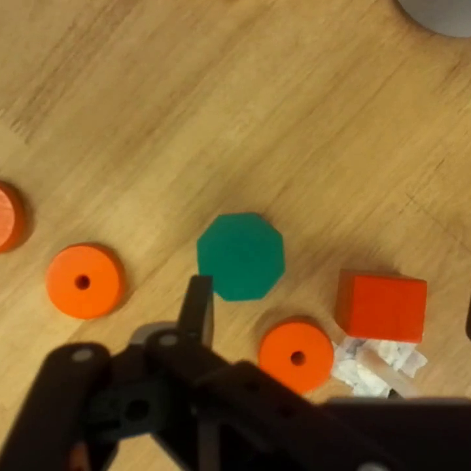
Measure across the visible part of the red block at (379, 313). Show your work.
True size ≈ 2.8 cm
Endpoints: (377, 338), (384, 275)
Size in the image = sqrt((384 - 377)^2 + (338 - 275)^2) = 63 px
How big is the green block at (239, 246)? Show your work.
True size ≈ 3.7 cm
Endpoints: (237, 213), (244, 300)
Size in the image = sqrt((244 - 237)^2 + (300 - 213)^2) = 87 px
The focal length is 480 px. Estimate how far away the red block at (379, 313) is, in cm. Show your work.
Depth = focal length * true size / size in the image = 480 * 2.8 / 63 = 21.3 cm
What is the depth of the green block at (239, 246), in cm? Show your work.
Depth = focal length * true size / size in the image = 480 * 3.7 / 87 = 20.4 cm
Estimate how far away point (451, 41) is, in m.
0.24
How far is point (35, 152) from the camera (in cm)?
23.8
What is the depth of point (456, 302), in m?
0.24
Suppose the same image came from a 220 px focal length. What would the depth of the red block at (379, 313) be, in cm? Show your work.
Depth = focal length * true size / size in the image = 220 * 2.8 / 63 = 9.8 cm
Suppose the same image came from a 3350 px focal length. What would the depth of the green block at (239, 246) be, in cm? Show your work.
Depth = focal length * true size / size in the image = 3350 * 3.7 / 87 = 142.5 cm
